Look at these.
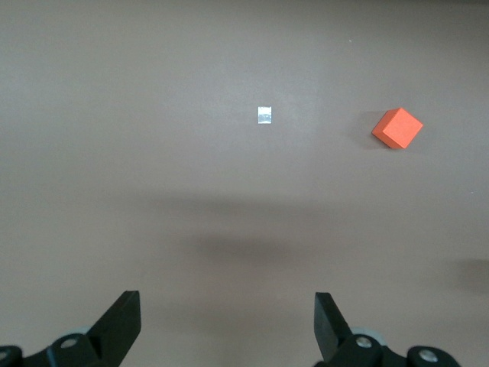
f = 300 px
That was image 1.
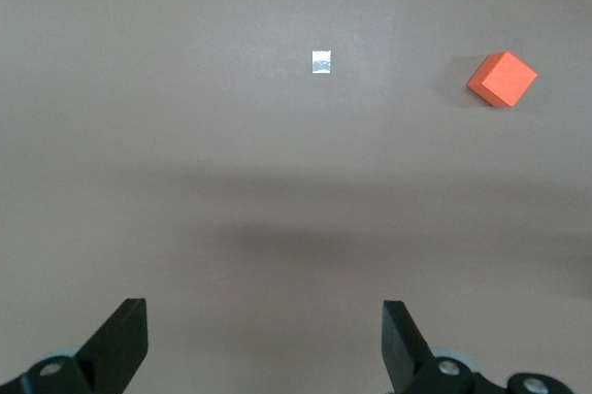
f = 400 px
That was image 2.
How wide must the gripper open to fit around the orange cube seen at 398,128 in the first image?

About 62 mm across.

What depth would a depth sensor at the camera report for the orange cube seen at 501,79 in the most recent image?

It's about 480 mm away.

